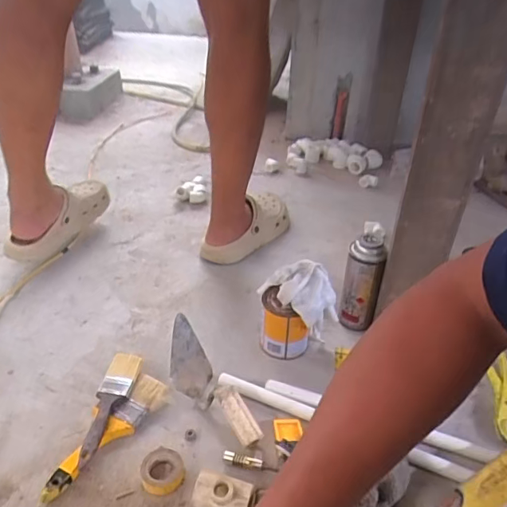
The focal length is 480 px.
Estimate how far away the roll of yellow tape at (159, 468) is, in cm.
63.7
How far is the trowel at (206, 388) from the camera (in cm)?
72.8
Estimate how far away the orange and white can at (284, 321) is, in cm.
81.8
